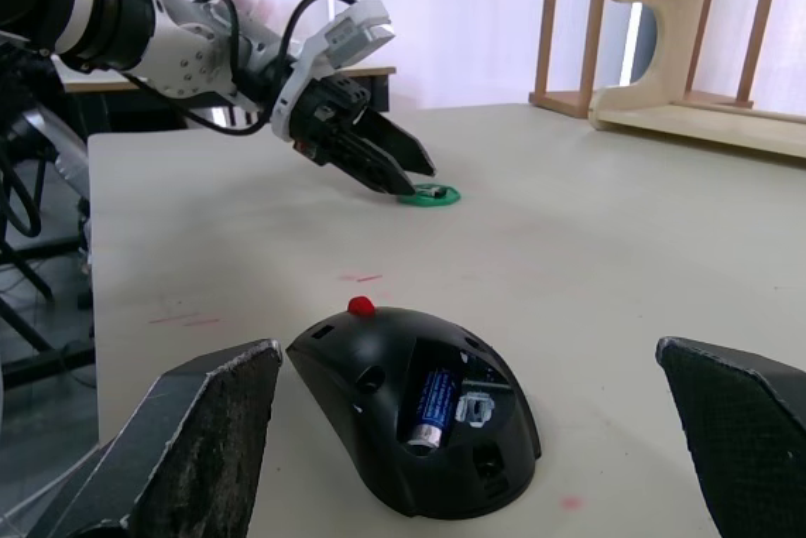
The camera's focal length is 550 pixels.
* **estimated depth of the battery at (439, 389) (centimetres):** 17.8
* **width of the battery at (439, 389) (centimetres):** 1.1
